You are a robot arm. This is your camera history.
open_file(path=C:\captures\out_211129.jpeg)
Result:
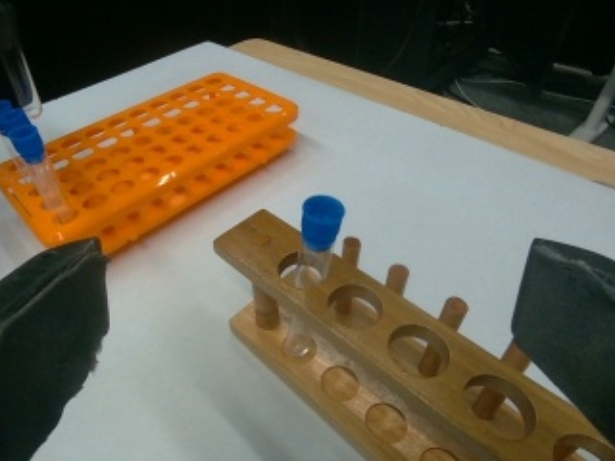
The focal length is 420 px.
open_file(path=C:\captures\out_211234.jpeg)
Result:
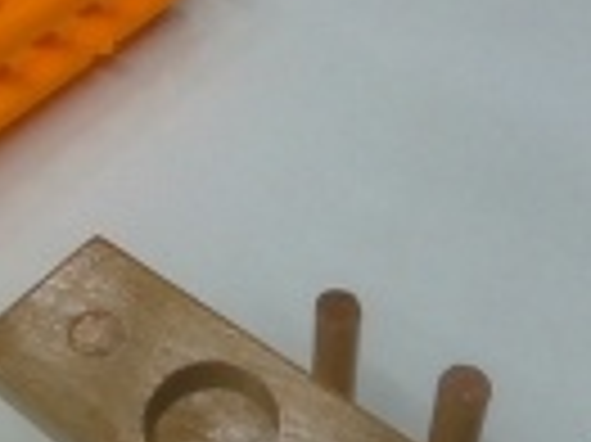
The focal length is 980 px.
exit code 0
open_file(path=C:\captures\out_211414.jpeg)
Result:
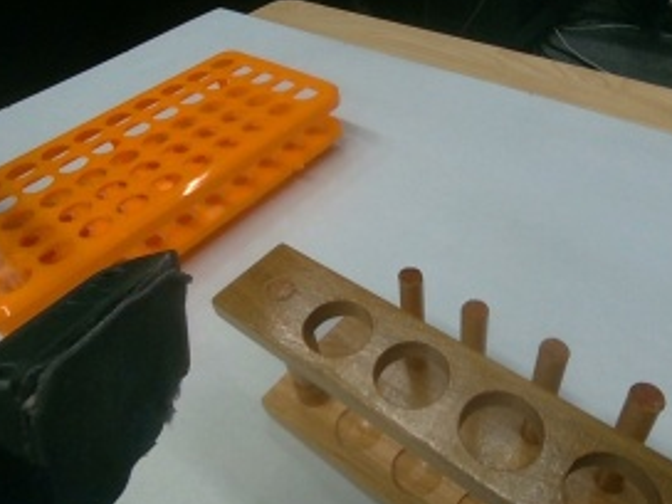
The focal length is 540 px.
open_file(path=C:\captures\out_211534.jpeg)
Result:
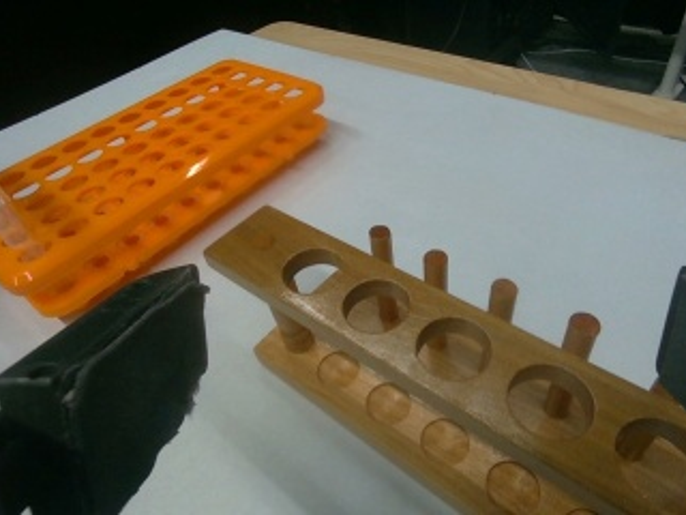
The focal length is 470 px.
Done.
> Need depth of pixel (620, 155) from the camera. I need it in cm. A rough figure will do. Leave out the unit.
32
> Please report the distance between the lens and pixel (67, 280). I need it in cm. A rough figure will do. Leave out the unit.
28
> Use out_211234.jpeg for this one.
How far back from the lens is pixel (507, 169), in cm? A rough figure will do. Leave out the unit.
32
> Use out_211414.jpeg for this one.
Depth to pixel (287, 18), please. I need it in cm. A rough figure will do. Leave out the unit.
63
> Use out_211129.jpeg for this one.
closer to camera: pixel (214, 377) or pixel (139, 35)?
pixel (214, 377)
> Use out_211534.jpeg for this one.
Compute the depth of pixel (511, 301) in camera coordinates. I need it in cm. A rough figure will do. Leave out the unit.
17
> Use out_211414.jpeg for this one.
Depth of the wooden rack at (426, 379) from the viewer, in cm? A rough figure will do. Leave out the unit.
17
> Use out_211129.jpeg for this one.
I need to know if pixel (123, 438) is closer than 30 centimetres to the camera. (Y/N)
Y
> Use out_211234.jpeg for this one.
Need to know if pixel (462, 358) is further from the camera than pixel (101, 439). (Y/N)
Y
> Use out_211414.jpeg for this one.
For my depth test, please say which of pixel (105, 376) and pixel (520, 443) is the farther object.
pixel (520, 443)
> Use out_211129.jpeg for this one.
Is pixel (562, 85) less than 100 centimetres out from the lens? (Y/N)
N
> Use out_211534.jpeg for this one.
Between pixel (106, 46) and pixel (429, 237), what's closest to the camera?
pixel (429, 237)
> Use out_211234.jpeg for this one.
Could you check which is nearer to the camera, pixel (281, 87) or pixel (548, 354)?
pixel (548, 354)
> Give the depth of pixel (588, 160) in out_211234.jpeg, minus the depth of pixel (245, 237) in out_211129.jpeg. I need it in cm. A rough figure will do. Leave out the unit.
12
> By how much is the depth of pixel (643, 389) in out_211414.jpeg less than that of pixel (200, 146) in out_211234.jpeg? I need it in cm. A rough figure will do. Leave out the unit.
18
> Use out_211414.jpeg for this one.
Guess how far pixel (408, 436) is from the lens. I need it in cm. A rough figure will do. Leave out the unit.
15
